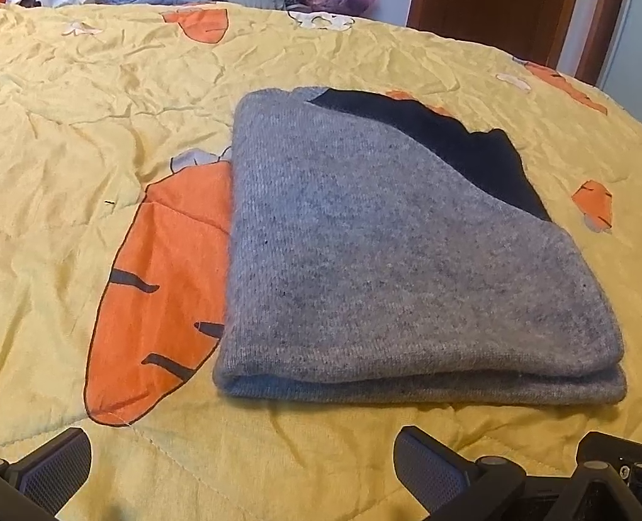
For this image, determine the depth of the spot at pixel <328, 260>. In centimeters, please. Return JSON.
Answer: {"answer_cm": 22.0}
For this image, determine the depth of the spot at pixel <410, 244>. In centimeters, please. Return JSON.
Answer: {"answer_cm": 24.0}
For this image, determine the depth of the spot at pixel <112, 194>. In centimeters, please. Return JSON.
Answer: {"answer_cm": 27.5}
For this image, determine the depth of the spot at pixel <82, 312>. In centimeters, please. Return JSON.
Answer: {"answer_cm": 20.6}
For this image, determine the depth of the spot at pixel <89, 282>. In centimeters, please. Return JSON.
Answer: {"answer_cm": 22.0}
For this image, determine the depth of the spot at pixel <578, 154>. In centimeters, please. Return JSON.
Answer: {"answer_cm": 46.6}
